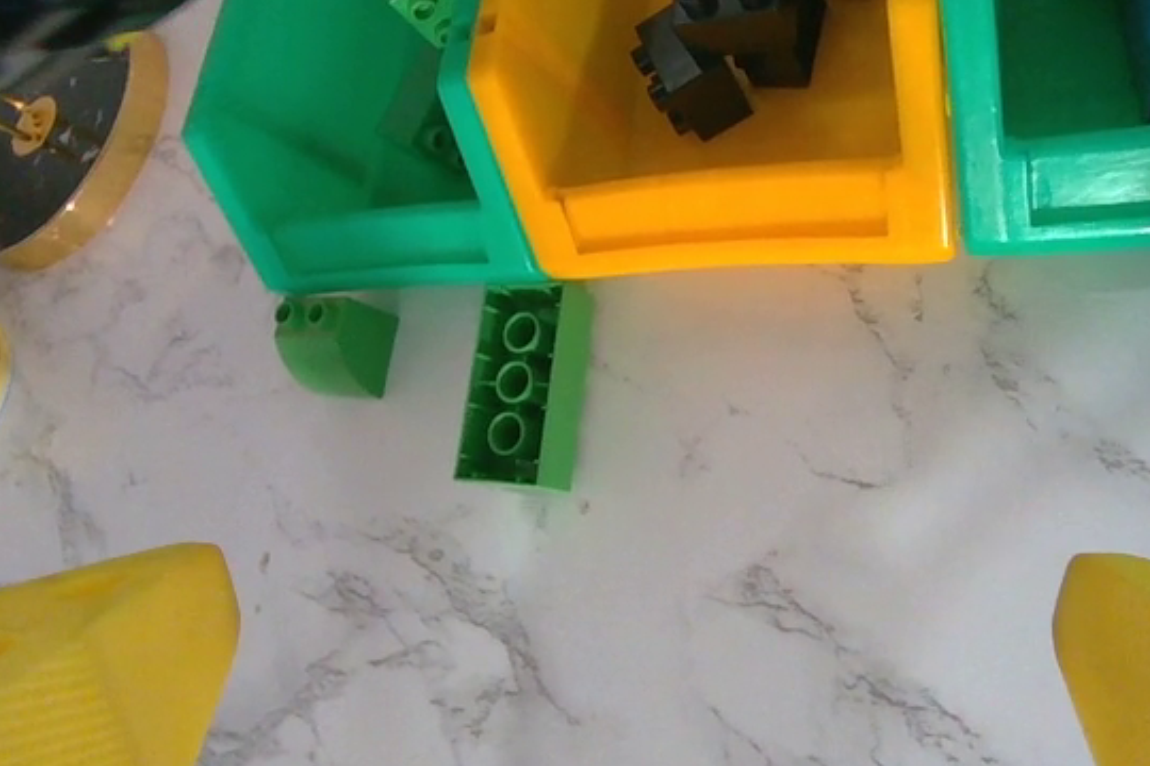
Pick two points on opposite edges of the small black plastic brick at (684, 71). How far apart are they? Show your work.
Actual span ≈ 4.2 cm
Endpoints: (652, 18), (721, 133)
Span in the image = √((721 - 652)² + (133 - 18)²) = 134 px
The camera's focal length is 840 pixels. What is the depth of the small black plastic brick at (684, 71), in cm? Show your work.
Depth = focal length · actual span / span in the image = 840 · 4.2 / 134 = 26.3 cm
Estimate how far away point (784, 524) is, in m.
0.232
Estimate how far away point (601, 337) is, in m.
0.277
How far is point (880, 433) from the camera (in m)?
0.229
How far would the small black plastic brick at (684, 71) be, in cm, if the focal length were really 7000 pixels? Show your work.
Depth = focal length · actual span / span in the image = 7000 · 4.2 / 134 = 219.4 cm
